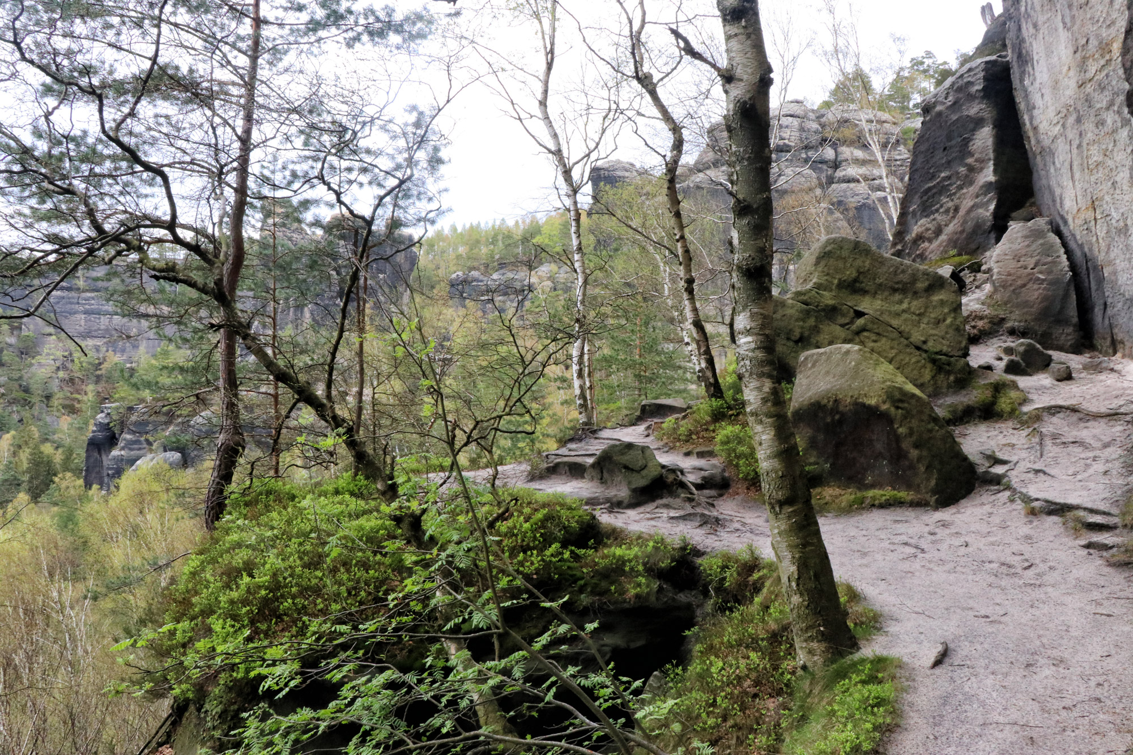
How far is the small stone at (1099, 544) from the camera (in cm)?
475.0
